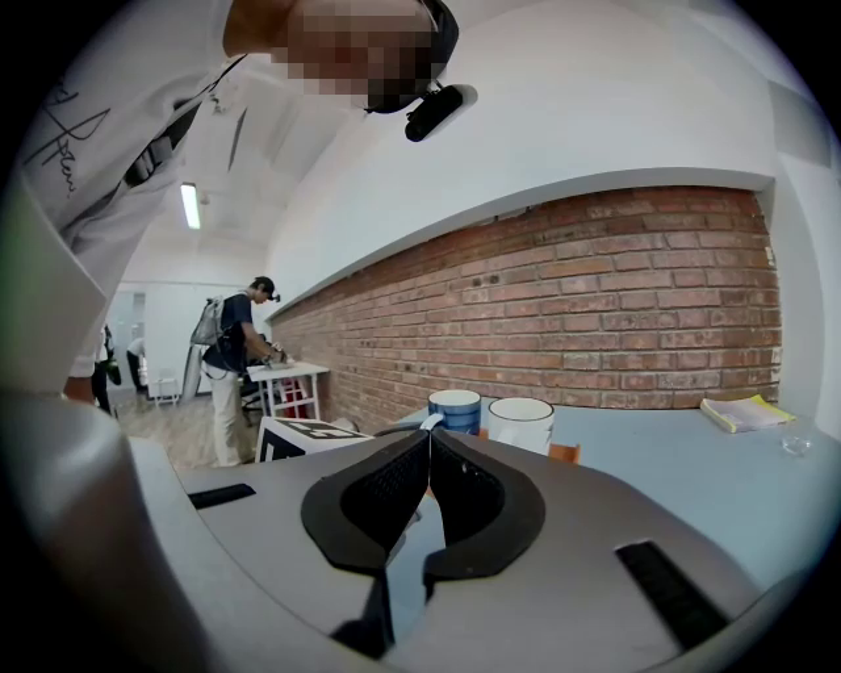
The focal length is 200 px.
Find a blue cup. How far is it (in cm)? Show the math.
Position in the image: (460, 408)
Endpoints: (430, 413), (480, 413)
Size in the image = 480 - 430 = 50 px
Physical size: about 6.8 cm
Depth = focal length * physical size / size in the image = 200 * 6.8 / 50 = 27.2 cm
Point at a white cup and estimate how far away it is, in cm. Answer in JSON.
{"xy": [521, 421], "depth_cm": 18.6}
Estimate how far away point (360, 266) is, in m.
1.082
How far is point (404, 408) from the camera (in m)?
0.994
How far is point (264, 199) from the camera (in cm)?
206.6
